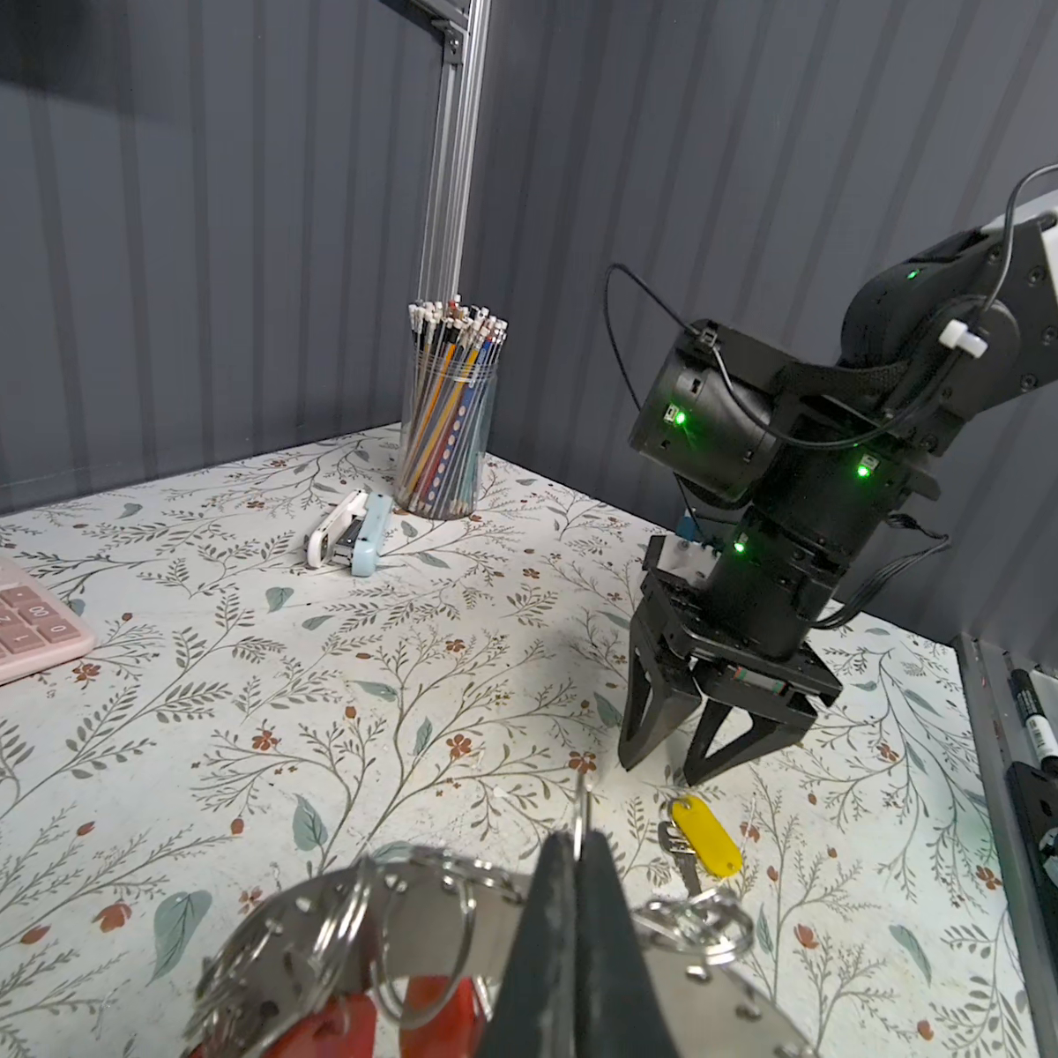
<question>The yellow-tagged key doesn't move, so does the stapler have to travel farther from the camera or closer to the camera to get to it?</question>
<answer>Closer.</answer>
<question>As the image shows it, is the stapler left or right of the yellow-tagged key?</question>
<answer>Left.</answer>
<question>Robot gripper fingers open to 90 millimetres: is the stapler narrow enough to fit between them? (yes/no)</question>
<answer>Yes.</answer>
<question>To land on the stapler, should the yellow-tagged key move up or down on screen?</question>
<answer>Up.</answer>
